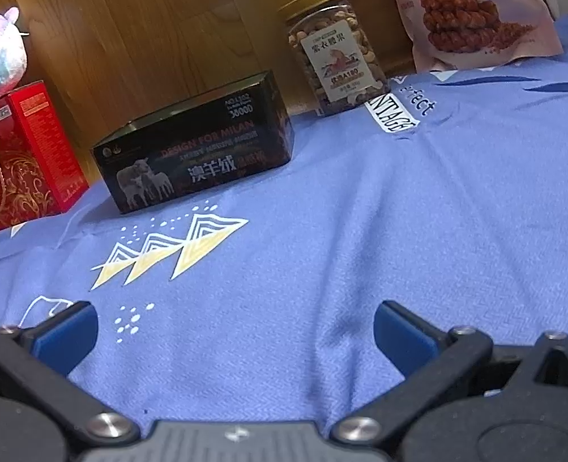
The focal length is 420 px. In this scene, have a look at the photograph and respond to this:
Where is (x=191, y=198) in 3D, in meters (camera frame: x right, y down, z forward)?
(-0.091, -0.032, 0.406)

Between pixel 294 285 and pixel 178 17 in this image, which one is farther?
pixel 178 17

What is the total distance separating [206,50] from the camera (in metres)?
0.562

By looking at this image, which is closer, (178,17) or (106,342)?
(106,342)

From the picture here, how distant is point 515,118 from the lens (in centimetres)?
30.4

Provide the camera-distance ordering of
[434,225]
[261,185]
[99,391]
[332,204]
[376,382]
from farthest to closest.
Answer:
[261,185], [332,204], [434,225], [99,391], [376,382]

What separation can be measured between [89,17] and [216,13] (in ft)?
0.637

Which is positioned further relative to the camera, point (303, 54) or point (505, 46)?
point (303, 54)

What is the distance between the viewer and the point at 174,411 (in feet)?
0.619

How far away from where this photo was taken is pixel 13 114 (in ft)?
1.552

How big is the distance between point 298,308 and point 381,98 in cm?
32.0

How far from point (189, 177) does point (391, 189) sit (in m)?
0.218

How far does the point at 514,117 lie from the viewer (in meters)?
0.306

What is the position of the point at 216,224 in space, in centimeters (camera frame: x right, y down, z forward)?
(-5.5, -0.5, 34.0)

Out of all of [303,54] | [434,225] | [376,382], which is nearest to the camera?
[376,382]

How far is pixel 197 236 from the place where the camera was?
0.333 meters

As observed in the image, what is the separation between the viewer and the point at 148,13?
0.526 metres

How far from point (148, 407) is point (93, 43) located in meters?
0.554

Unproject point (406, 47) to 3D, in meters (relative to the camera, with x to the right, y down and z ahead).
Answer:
(0.177, -0.252, 0.536)

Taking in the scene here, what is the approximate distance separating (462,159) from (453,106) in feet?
0.340

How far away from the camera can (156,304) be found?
0.888 feet

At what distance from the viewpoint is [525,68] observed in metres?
0.377

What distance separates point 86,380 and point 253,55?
494mm
